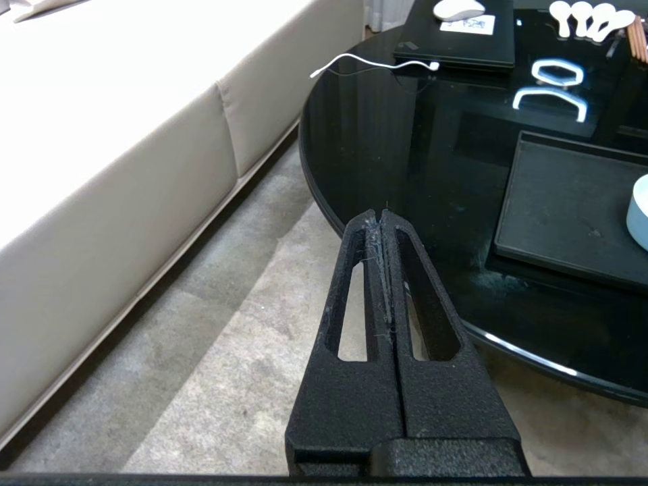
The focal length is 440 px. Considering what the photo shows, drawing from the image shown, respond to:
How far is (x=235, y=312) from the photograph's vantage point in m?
0.991

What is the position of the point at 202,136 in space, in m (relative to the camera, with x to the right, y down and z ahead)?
(-0.250, -0.219, 0.918)

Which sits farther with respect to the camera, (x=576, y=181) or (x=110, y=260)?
(x=110, y=260)

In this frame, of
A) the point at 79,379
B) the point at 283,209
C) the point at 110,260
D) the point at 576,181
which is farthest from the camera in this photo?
the point at 283,209

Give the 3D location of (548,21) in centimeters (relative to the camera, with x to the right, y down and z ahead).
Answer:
(50.8, -50.1, 97.8)

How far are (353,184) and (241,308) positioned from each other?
52.2 centimetres

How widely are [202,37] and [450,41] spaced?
551 mm

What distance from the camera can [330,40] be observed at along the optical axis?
1.361m

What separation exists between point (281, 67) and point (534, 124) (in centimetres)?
67.7

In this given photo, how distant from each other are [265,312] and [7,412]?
47.9 cm

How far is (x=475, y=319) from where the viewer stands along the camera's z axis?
0.424m

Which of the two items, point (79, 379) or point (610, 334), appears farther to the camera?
point (79, 379)

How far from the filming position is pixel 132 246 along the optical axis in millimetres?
823

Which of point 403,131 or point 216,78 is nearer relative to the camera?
point 403,131

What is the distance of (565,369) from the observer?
0.382 meters

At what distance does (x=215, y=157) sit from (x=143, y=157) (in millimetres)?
226

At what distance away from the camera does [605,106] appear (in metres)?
0.708

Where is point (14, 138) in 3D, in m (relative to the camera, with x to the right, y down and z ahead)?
(-0.520, -0.176, 0.757)

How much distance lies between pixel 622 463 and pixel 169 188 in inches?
37.96

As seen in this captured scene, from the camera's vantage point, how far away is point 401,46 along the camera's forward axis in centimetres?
85.6

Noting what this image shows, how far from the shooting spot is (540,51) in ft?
2.834

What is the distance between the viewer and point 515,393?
2.705ft

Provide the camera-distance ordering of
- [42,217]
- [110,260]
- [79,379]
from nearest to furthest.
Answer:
[42,217]
[110,260]
[79,379]
